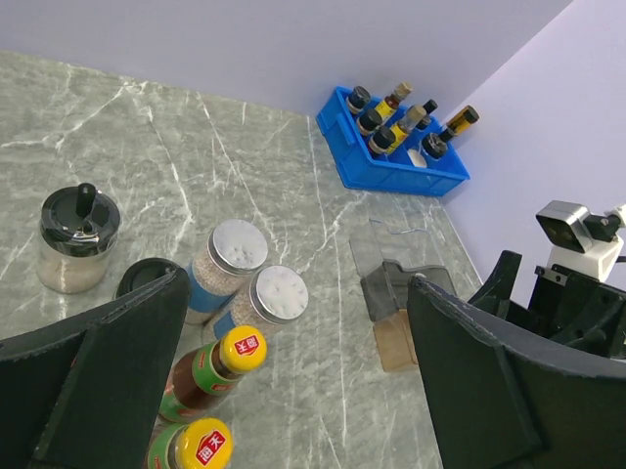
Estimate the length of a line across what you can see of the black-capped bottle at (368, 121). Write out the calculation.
True size ≈ 5.0 cm
Edge pixels: (359, 131), (378, 112)
Size in pixels = √((378 - 359)² + (131 - 112)²) = 27 px
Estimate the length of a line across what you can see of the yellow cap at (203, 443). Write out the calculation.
True size ≈ 3.2 cm
Edge pixels: (178, 443), (232, 443)
Size in pixels = 232 - 178 = 54 px
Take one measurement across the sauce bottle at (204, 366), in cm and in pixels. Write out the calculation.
True size ≈ 4.5 cm
Edge pixels: (192, 351), (226, 393)
Size in pixels = √((226 - 192)² + (393 - 351)²) = 54 px
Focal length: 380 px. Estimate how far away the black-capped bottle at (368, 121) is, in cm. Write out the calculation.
Depth = focal length × true size / size in pixels = 380 × 5.0 / 27 = 70.4 cm
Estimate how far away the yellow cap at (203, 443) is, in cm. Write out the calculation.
Depth = focal length × true size / size in pixels = 380 × 3.2 / 54 = 22.5 cm
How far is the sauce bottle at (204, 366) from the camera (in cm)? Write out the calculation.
Depth = focal length × true size / size in pixels = 380 × 4.5 / 54 = 31.7 cm
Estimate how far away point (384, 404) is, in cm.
54.6
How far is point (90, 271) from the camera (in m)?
0.376
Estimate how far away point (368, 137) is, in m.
0.754
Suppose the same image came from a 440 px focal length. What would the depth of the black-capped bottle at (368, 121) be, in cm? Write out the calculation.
Depth = focal length × true size / size in pixels = 440 × 5.0 / 27 = 81.5 cm
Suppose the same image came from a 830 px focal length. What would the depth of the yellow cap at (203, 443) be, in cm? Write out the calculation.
Depth = focal length × true size / size in pixels = 830 × 3.2 / 54 = 49.2 cm
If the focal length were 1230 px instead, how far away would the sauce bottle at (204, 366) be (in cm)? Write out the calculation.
Depth = focal length × true size / size in pixels = 1230 × 4.5 / 54 = 102.5 cm
